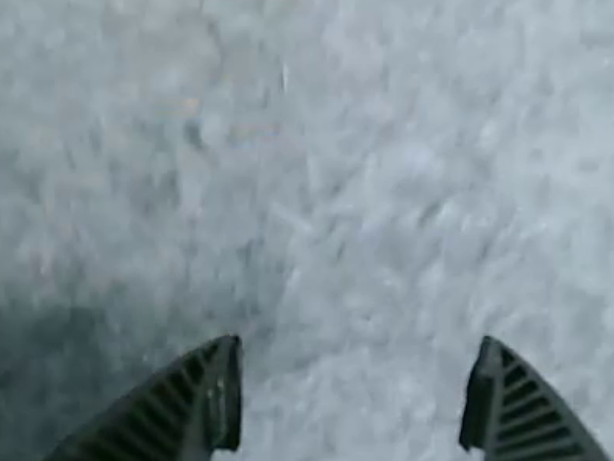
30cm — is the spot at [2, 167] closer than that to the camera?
Yes

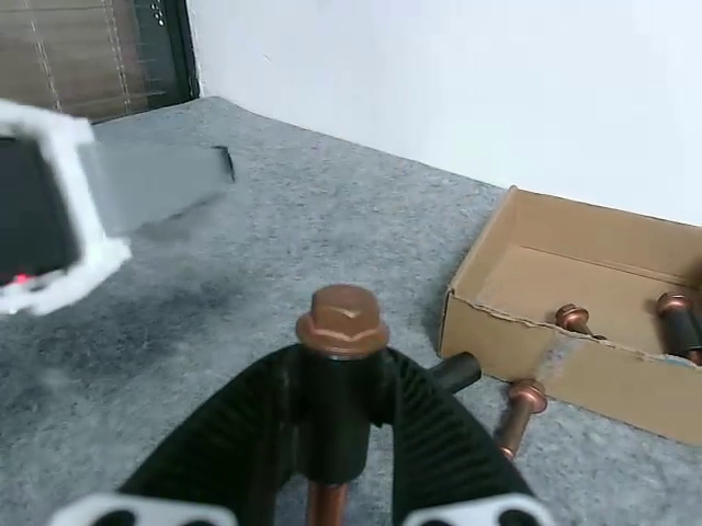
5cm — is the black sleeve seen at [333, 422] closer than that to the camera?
No

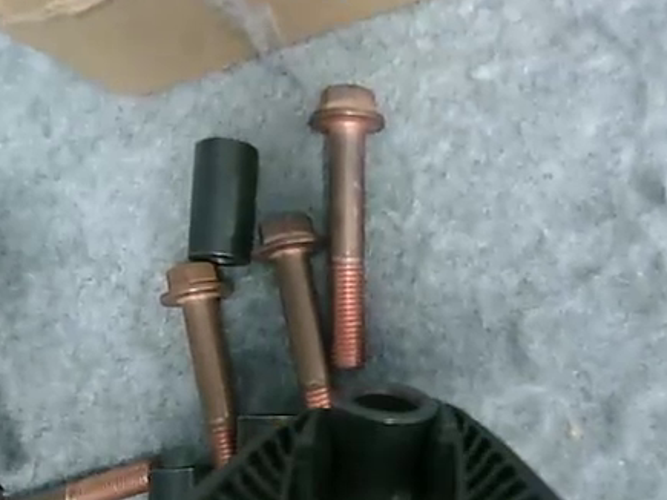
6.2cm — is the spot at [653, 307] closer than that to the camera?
No

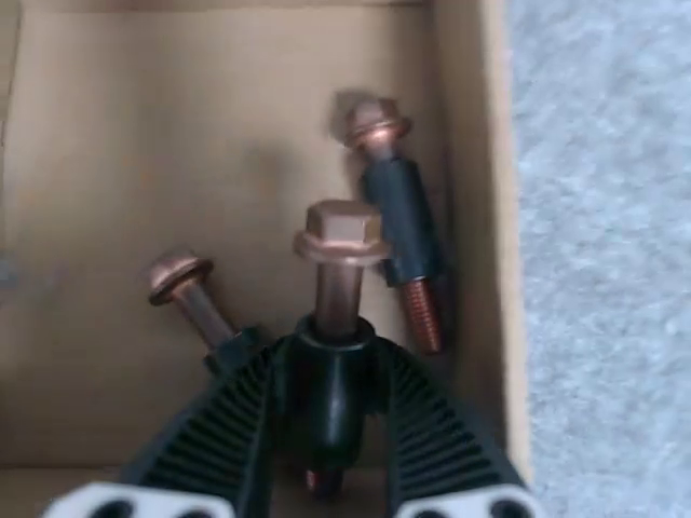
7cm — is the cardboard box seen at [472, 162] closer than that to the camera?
No

